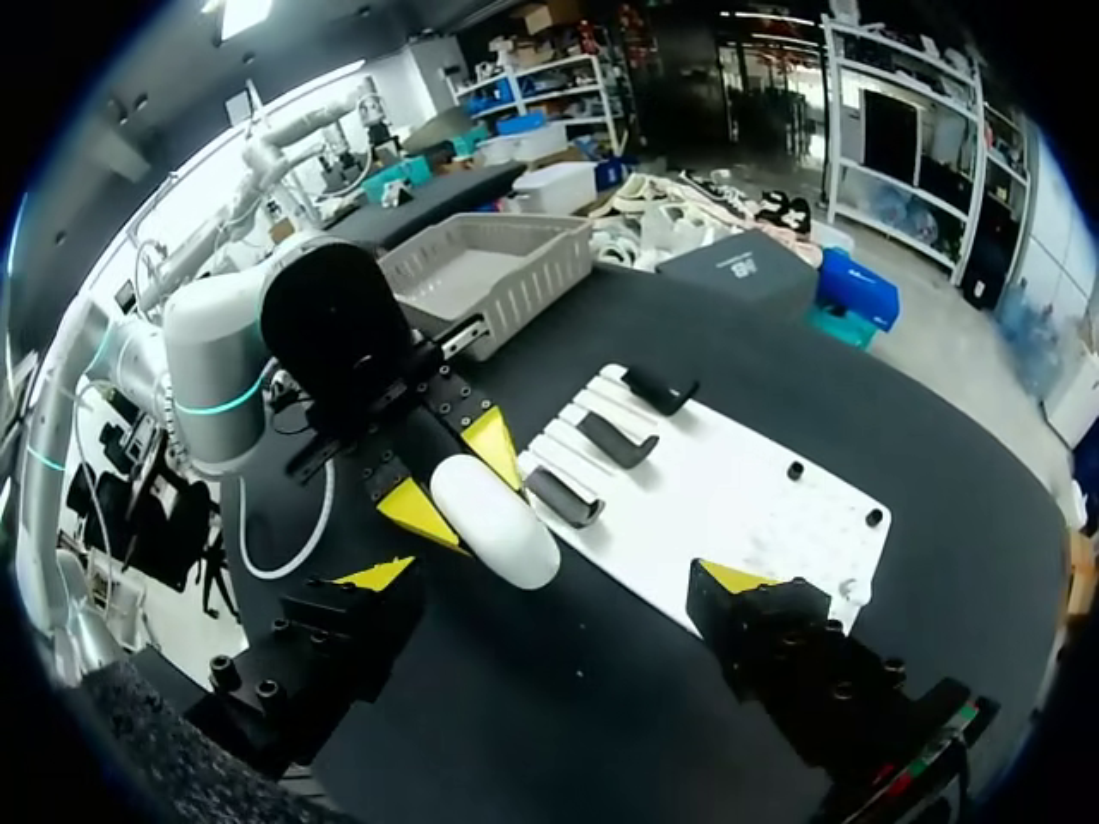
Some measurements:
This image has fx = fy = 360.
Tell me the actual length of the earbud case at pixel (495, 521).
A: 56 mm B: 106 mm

A

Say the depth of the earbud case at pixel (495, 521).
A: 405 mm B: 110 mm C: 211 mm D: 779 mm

B

